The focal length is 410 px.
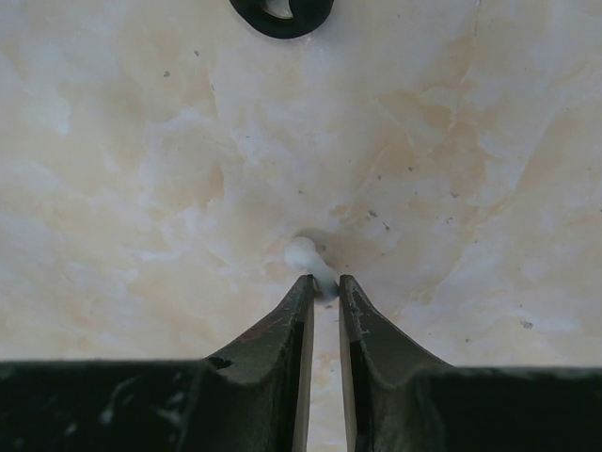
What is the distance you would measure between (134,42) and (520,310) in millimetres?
168

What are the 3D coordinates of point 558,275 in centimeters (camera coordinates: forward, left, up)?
(14.4, -9.6, -1.9)

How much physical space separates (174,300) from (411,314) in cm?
10.9

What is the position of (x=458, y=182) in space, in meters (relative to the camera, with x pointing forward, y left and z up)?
(0.131, -0.052, 0.015)

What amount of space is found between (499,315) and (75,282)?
193 millimetres

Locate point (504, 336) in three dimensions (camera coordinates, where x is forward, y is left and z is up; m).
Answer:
(0.168, -0.088, -0.048)

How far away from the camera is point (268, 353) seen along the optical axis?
3.15 inches

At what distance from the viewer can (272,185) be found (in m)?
0.147

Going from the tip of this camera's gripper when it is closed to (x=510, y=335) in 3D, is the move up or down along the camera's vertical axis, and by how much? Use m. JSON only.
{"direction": "down", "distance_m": 0.026}

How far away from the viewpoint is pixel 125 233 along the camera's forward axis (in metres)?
0.175

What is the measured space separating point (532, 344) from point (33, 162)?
0.215m

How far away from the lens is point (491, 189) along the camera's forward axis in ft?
0.425

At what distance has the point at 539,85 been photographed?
0.108 metres

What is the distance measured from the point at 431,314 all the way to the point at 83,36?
15.9 centimetres

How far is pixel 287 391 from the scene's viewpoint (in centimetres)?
6.9

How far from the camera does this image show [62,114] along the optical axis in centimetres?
14.7

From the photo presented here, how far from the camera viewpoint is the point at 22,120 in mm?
152

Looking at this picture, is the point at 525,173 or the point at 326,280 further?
the point at 326,280

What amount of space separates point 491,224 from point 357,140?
5.6 centimetres

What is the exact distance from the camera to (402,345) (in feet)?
0.273

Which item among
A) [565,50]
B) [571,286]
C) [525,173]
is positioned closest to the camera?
[565,50]

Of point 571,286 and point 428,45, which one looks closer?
point 428,45

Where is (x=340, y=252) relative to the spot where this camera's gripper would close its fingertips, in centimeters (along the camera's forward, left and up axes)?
(1.0, -0.6, 1.1)

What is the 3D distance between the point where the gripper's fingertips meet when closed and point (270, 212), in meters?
0.034

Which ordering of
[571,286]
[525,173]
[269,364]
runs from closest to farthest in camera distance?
[269,364] → [525,173] → [571,286]

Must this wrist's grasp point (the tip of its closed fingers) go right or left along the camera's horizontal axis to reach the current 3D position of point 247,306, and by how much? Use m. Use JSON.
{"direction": "left", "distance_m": 0.033}

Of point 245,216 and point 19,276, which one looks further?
point 19,276
